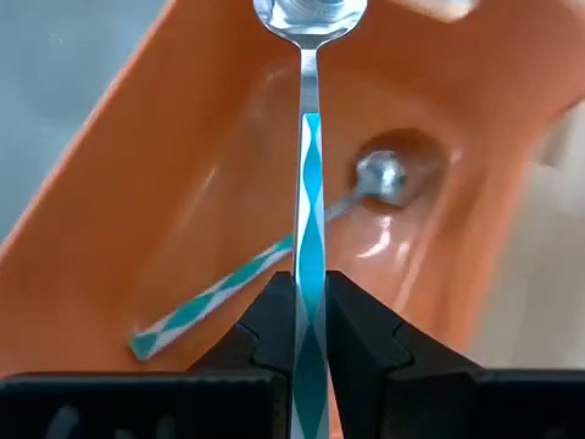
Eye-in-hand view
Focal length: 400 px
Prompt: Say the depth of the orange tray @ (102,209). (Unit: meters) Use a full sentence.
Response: The distance between the lens and the orange tray @ (102,209) is 0.144 metres.

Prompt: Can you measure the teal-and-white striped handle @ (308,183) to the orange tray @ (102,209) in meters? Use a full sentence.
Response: The direct distance between the teal-and-white striped handle @ (308,183) and the orange tray @ (102,209) works out to 0.085 metres.

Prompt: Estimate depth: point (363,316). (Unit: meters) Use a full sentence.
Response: Looking through the camera, point (363,316) is about 0.078 metres away.

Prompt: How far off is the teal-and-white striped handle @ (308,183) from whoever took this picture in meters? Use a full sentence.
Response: The distance between the camera and the teal-and-white striped handle @ (308,183) comes out to 0.105 metres.

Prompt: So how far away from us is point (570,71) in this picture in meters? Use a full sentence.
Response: From the lens, point (570,71) is about 0.144 metres away.

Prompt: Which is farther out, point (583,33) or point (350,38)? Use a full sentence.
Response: Ranking point (583,33) and point (350,38) by depth, the farther comes out as point (350,38).

